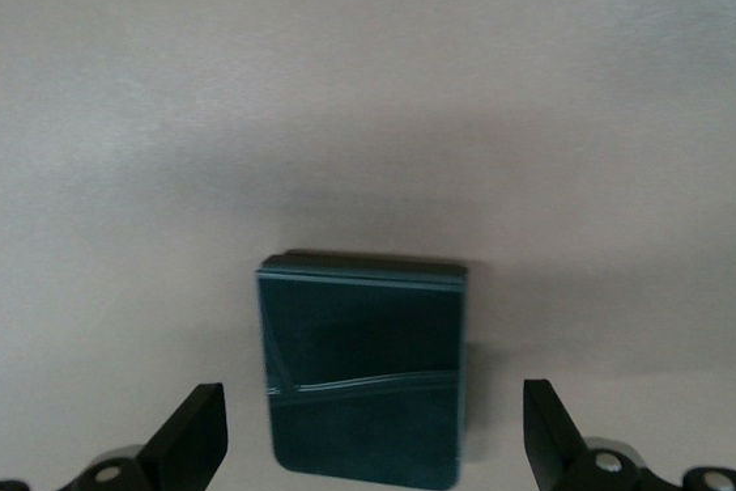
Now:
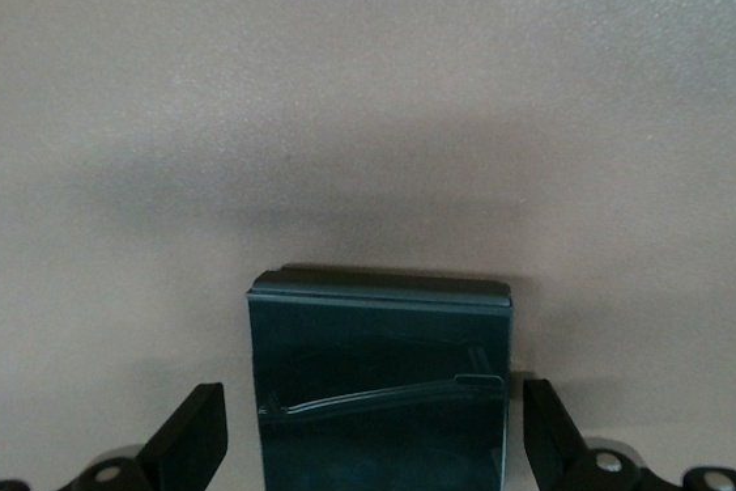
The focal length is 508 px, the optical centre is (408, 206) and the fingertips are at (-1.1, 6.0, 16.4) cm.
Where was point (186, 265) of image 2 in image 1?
[207, 249]
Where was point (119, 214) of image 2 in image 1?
[153, 208]
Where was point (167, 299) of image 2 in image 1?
[192, 277]
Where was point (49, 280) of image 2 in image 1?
[95, 262]
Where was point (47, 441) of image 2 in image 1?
[92, 397]
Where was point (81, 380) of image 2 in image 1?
[122, 345]
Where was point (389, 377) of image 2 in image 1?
[369, 342]
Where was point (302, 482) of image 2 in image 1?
[302, 425]
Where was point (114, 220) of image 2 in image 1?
[149, 213]
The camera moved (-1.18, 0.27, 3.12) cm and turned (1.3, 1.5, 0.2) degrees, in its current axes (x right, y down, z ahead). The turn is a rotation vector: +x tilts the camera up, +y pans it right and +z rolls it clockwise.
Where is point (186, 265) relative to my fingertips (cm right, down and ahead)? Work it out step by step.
Match in image 1: (207, 249)
Lens distortion: small
With the camera's turn undone = (207, 249) rotated by (-1.3, -1.5, -0.2) degrees = (191, 262)
Parallax in x = 191 - 186 = 5 px, too small to triangulate
Depth by eye ~ 15.5 cm
Right of the camera = (x - centre x) * depth / focal length = (186 - 408) * 15.5 / 508 = -6.8 cm
Down from the camera = (y - centre y) * depth / focal length = (265 - 206) * 15.5 / 508 = 1.8 cm
Offset = (right, down, depth) - fingertips = (-6.8, 1.8, 15.5) - (-1.1, 6.0, 16.4) = (-5.7, -4.2, -0.9) cm
Between the fingers? no
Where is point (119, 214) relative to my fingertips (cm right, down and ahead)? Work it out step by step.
Match in image 1: (153, 208)
Lens distortion: small
With the camera's turn undone = (153, 208) rotated by (-1.3, -1.5, -0.2) degrees = (136, 221)
Parallax in x = 136 - 119 = 17 px
Pixels from centre = 136 - 408 = -272 px
Depth = (focal length * move right - pixels from centre * move ahead) / parallax = (508 * (-1.18) - (-272) * 3.12) / 17 = (-599.44 - (-848.64)) / 17 = 249.2 / 17 = 14.7 cm
Right of the camera = (x - centre x) * depth / focal length = (119 - 408) * 14.7 / 508 = -8.4 cm
Down from the camera = (y - centre y) * depth / focal length = (214 - 206) * 14.7 / 508 = 0.2 cm
Offset = (right, down, depth) - fingertips = (-8.4, 0.2, 14.7) - (-1.1, 6.0, 16.4) = (-7.3, -5.8, -1.7) cm
Between the fingers? no
